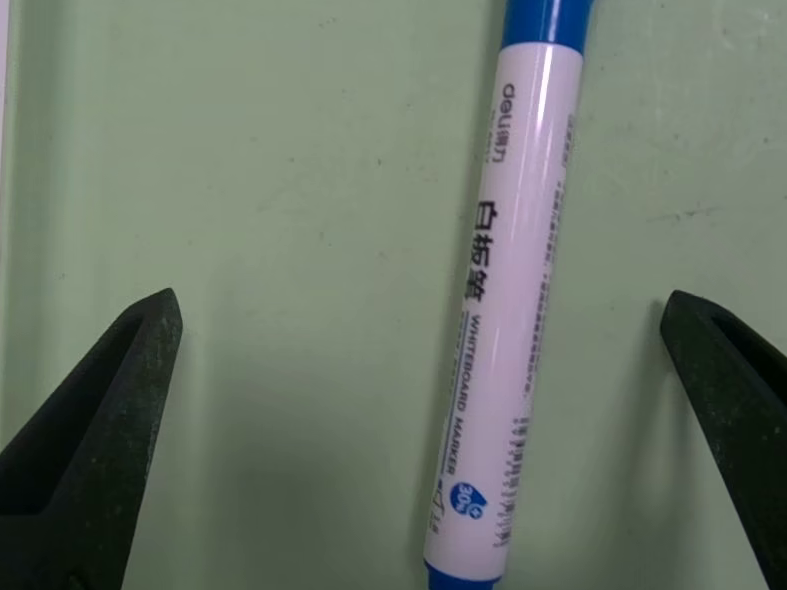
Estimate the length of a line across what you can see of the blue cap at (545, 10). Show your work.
Actual size: about 1.4 cm
Edge pixels: (506, 8), (588, 14)
Size in the image = sqrt((588 - 506)^2 + (14 - 8)^2) = 82 px
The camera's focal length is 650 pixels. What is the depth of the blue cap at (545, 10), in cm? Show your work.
Distance = focal length * actual size / size in the image = 650 * 1.4 / 82 = 11.1 cm
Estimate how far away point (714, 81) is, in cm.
11.7
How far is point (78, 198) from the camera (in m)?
0.142
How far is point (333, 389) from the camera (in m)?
0.135
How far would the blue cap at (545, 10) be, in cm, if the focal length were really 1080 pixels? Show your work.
Distance = focal length * actual size / size in the image = 1080 * 1.4 / 82 = 18.4 cm
